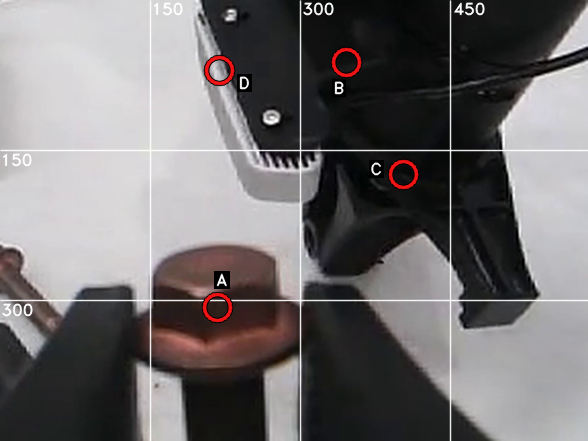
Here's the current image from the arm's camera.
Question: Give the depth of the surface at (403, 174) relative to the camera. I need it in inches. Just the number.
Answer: 13.2

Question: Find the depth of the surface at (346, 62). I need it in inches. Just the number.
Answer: 12.1

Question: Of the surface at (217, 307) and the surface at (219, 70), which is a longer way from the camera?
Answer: surface at (219, 70)

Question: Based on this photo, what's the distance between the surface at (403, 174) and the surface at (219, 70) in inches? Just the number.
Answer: 3.1

